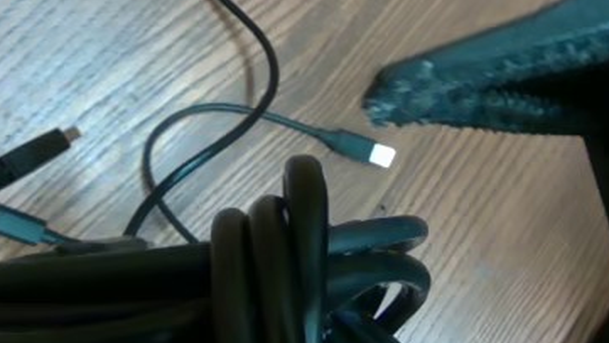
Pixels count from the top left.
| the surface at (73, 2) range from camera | 0.289 m. |
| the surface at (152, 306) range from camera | 0.087 m. |
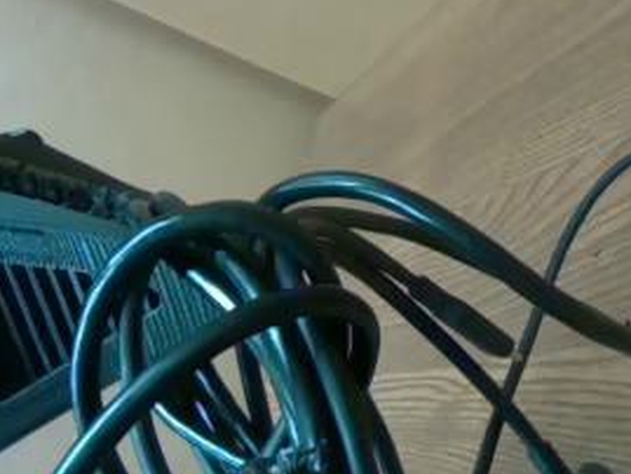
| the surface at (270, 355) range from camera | 0.116 m. |
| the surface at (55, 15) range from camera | 0.985 m. |
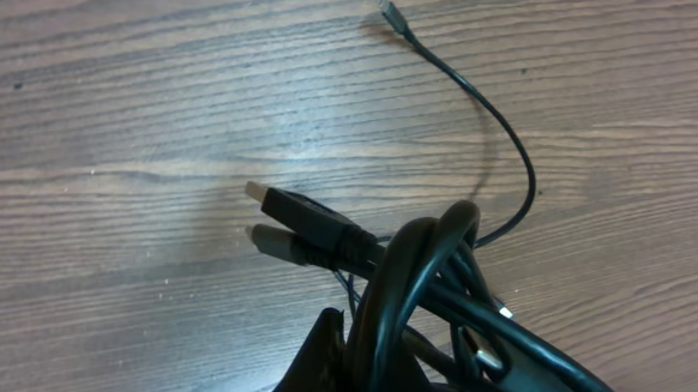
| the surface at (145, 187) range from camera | 0.269 m. |
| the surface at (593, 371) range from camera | 0.370 m. |
